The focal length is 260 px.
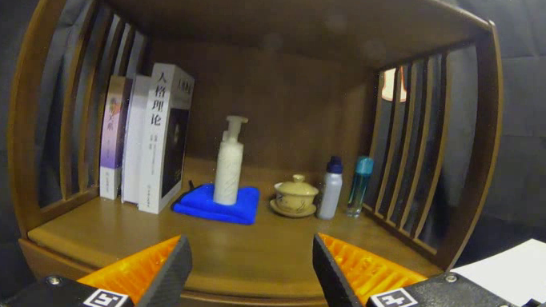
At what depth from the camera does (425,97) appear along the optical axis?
37.5cm

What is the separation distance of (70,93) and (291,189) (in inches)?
15.36

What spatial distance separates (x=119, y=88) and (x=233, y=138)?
0.217 meters

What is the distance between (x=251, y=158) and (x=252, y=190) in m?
0.080

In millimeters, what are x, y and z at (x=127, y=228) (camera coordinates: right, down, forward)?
(-199, 126, 314)

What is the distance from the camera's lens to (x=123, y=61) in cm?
39.1

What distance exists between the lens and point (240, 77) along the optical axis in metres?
0.526

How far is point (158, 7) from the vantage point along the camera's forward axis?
0.306 meters

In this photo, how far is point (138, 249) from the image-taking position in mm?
270

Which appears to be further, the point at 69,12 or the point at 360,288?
the point at 69,12

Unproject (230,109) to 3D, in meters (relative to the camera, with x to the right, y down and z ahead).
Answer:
(-0.089, -0.104, 0.536)

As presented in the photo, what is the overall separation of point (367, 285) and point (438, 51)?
413 millimetres

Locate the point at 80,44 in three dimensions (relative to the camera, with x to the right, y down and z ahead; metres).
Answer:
(-0.260, -0.164, 0.254)

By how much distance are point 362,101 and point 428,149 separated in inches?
8.94

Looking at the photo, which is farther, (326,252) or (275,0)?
(275,0)

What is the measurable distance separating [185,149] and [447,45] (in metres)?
0.541

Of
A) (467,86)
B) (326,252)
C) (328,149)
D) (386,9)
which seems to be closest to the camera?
(326,252)

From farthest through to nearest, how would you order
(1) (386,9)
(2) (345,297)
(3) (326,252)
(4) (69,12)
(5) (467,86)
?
(5) (467,86) → (4) (69,12) → (1) (386,9) → (3) (326,252) → (2) (345,297)

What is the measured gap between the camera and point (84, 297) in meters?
0.060

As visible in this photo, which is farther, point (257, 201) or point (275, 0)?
point (257, 201)

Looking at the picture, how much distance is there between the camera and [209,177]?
0.553 meters

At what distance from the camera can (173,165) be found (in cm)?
44.4

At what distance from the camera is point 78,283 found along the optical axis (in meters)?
0.068
